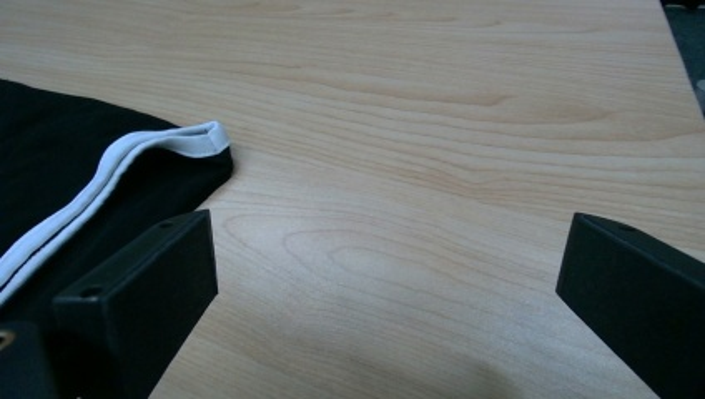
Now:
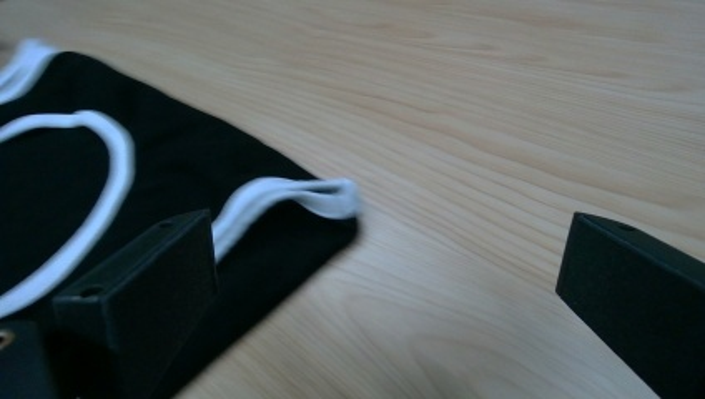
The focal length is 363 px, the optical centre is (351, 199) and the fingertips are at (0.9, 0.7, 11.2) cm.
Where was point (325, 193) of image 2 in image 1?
[192, 135]
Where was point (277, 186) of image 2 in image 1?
[142, 137]
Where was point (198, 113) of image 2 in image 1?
[64, 97]
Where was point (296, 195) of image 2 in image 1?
[162, 141]
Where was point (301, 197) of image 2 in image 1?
[167, 142]
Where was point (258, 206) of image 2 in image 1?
[126, 158]
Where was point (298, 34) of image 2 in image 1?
[168, 20]
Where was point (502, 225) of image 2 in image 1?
[362, 141]
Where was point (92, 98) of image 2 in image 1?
out of view
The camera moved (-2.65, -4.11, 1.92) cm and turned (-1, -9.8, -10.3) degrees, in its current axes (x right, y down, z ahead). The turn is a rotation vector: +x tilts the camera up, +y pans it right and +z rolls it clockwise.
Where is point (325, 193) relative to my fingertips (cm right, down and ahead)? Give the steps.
Same point in image 1: (192, 135)
Lens distortion: small
Without the rotation = (192, 135) rotated by (1, 9.8, 10.3) degrees = (274, 111)
Disparity in y = 111 - 193 = -82 px
Pixels from centre = 111 - 199 = -88 px
Depth = (focal length × move down - pixels from centre × move ahead) / disparity = (363 × (-4.11) - (-88) × 1.92) / (-82) = (-1491.93 - (-168.96)) / (-82) = -1322.97 / (-82) = 16.1 cm
Right of the camera = (x - centre x) × depth / focal length = (325 - 351) × 16.1 / 363 = -1.2 cm
Down from the camera = (y - centre y) × depth / focal length = (193 - 199) × 16.1 / 363 = -0.3 cm
From the fingertips = (right, down, depth) - fingertips = (-1.2, -0.3, 16.1) - (0.9, 0.7, 11.2) = (-2.1, -1.0, 4.9) cm
Between the fingers? no
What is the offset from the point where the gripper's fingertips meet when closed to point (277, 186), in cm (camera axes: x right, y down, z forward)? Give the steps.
Same point in image 1: (142, 137)
Lens distortion: small
Without the rotation = (142, 137) rotated by (1, 9.8, 10.3) degrees = (231, 107)
Disparity in y = 107 - 186 = -79 px
Pixels from centre = 107 - 199 = -92 px
Depth = (focal length × move down - pixels from centre × move ahead) / disparity = (363 × (-4.11) - (-92) × 1.92) / (-79) = (-1491.93 - (-176.64)) / (-79) = -1315.29 / (-79) = 16.6 cm
Right of the camera = (x - centre x) × depth / focal length = (277 - 351) × 16.6 / 363 = -3.4 cm
Down from the camera = (y - centre y) × depth / focal length = (186 - 199) × 16.6 / 363 = -0.6 cm
From the fingertips = (right, down, depth) - fingertips = (-3.4, -0.6, 16.6) - (0.9, 0.7, 11.2) = (-4.3, -1.3, 5.4) cm
Between the fingers? no
